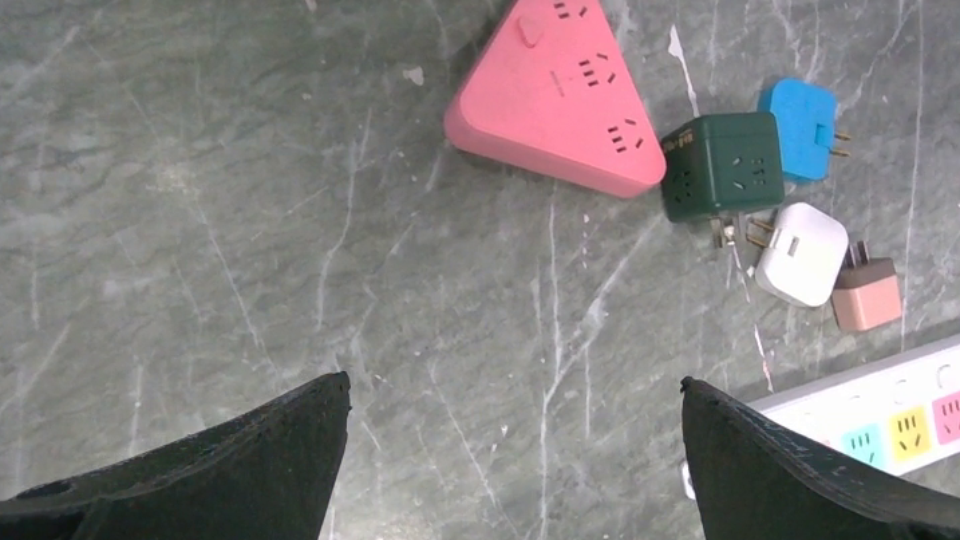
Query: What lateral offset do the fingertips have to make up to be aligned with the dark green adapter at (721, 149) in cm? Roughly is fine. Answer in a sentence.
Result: Measured sideways from the fingers, the position of the dark green adapter at (721, 149) is 11 cm to the right.
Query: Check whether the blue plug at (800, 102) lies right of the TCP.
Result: Yes
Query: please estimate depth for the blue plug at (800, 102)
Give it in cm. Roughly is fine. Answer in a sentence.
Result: In camera coordinates, the blue plug at (800, 102) has a depth of 40 cm.
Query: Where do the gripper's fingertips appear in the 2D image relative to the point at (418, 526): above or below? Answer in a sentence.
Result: In the 2D image, the gripper's fingertips are above the point at (418, 526).
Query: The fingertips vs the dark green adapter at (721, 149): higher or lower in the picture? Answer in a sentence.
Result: In the picture, the fingertips appear lower than the dark green adapter at (721, 149).
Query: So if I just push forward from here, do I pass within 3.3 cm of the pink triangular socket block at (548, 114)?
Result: No
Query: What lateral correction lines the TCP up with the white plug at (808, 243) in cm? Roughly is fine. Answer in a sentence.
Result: The lateral offset of the white plug at (808, 243) from the gripper fingertips is 19 cm to the right.
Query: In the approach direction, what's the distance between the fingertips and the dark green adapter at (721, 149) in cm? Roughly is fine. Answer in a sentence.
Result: The axial distance from the jaws to the dark green adapter at (721, 149) is 21 cm.
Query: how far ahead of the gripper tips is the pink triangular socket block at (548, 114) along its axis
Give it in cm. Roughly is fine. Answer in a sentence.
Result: The pink triangular socket block at (548, 114) lies ahead of the gripper tips, along the gripper axis, by 21 cm.
